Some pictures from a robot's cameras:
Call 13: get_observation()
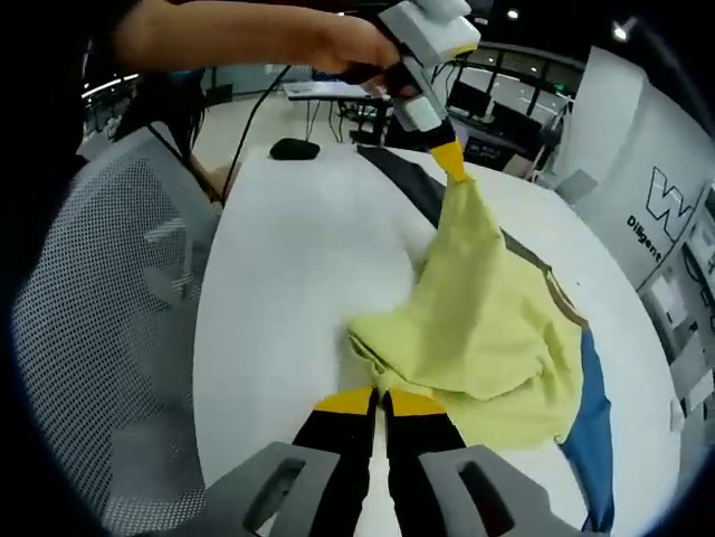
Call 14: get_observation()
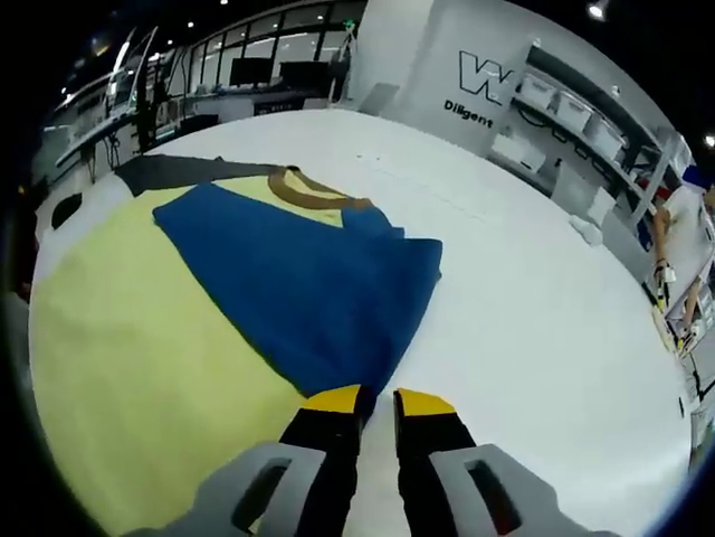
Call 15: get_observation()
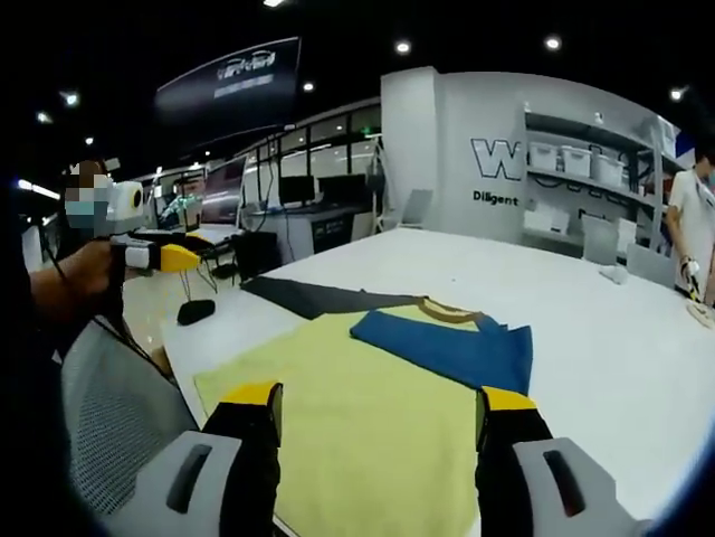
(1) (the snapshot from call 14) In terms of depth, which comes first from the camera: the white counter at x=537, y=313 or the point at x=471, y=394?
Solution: The point at x=471, y=394.
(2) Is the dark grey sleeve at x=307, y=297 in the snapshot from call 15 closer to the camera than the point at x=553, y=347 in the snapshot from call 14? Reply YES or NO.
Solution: NO.
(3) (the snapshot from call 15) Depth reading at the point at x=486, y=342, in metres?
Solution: 0.329m.
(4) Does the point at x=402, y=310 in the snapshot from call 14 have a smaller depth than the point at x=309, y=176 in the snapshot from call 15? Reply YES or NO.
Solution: YES.
